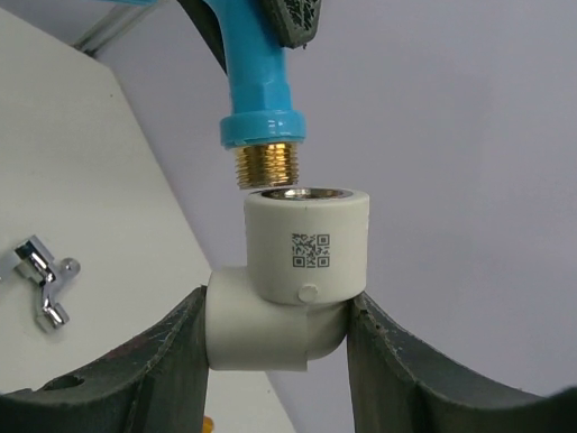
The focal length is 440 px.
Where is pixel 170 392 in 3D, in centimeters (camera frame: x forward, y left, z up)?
(8.7, 2.4, -3.5)

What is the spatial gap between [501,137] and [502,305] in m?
0.24

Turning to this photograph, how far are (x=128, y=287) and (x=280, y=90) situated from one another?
0.45 meters

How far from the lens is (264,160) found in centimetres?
13.6

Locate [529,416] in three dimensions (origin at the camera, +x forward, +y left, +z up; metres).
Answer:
(0.040, -0.023, -0.019)

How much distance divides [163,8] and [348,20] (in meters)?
0.34

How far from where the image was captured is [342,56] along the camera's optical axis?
0.71 metres

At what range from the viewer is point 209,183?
76.5 centimetres

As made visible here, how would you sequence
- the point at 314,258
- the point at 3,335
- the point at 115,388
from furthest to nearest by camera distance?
the point at 3,335 → the point at 314,258 → the point at 115,388

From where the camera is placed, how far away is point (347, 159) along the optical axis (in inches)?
27.54

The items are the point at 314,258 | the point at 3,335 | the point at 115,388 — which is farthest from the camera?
the point at 3,335

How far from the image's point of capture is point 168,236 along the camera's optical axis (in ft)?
2.22

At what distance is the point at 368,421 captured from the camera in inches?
4.02

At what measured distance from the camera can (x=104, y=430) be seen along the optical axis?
56 millimetres

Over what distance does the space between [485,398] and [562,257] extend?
0.65m

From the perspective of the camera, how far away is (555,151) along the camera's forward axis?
61.4 cm

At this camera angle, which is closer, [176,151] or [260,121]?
[260,121]

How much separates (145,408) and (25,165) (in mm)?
494

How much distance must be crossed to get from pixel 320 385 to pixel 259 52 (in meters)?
0.65

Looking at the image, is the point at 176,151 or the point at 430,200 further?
the point at 176,151

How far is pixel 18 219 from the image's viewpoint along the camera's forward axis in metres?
0.43

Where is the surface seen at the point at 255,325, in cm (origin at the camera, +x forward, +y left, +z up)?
(12.4, 0.9, -3.1)

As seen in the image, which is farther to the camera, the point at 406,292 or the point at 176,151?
the point at 176,151
